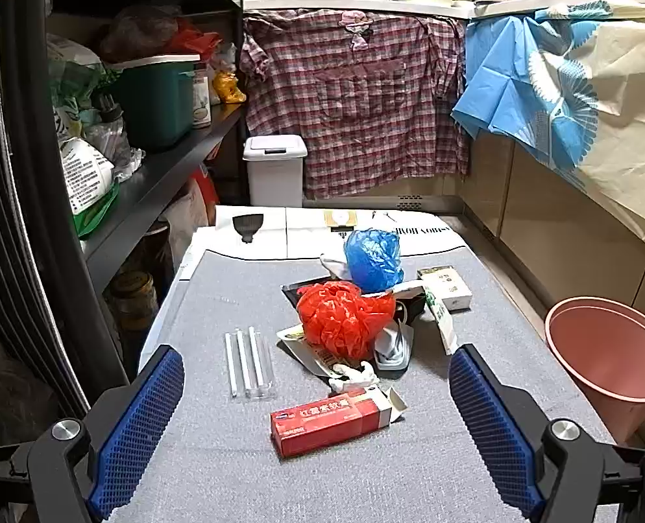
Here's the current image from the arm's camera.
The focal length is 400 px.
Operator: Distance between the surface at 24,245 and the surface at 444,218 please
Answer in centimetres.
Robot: My estimate is 152 centimetres.
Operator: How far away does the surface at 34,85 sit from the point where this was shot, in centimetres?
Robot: I'd say 21 centimetres.
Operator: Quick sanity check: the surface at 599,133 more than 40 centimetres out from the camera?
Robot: yep
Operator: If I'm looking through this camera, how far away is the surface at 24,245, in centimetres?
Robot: 21 centimetres or so.
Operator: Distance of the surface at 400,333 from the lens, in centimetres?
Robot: I'd say 43 centimetres.
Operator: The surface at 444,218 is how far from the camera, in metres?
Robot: Close to 1.55 metres.
